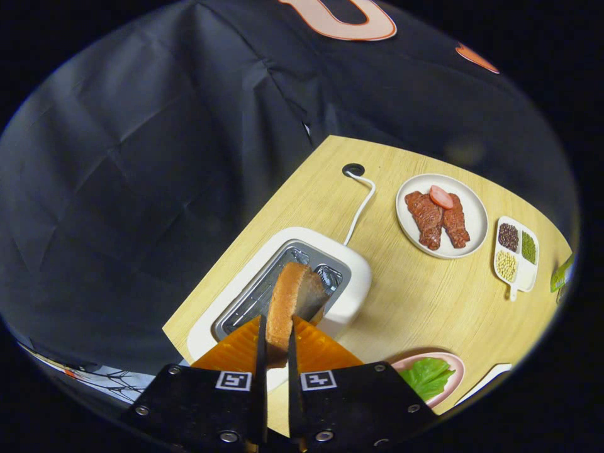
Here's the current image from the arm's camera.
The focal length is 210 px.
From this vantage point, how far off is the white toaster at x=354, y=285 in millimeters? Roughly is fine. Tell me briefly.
173 mm from the camera.
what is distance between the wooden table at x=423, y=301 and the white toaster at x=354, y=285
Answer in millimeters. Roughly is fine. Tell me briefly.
About 205 mm apart.
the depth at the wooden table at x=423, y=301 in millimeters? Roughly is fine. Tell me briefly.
278 mm, roughly.
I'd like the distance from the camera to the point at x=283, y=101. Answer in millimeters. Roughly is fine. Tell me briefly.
About 722 mm from the camera.
